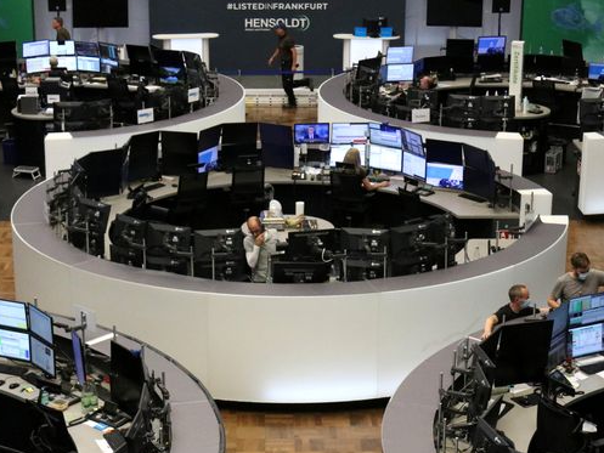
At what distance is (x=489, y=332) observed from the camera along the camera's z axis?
9466mm

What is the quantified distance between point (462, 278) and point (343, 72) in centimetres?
1099

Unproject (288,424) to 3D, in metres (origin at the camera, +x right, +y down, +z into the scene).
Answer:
(-0.11, 1.61, 10.61)

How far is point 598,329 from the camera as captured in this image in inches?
392

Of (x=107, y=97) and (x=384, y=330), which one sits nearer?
(x=384, y=330)

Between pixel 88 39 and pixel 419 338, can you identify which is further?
pixel 88 39

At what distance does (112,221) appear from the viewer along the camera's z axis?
11.7 metres

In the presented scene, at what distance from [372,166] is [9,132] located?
622 cm

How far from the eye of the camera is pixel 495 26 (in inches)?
908

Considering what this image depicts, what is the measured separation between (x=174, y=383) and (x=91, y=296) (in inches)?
93.5

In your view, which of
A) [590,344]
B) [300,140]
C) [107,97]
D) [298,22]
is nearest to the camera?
[590,344]

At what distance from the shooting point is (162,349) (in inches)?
419

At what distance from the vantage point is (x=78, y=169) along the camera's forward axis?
41.3 feet

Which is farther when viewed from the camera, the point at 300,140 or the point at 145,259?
the point at 300,140

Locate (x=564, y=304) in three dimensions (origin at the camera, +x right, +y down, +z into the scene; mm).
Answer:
(1931, 572, 9659)

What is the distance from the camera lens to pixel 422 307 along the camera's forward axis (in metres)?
10.7

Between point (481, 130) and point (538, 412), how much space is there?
7.95 metres

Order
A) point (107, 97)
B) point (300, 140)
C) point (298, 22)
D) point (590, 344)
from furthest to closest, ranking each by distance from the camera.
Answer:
point (298, 22), point (107, 97), point (300, 140), point (590, 344)

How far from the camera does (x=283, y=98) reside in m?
22.1

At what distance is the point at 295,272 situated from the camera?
10797mm

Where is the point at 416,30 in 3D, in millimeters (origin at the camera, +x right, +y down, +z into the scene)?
(2008, -3440, 23038)

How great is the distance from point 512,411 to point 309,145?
6.09 m

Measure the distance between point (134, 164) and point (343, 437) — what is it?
183 inches
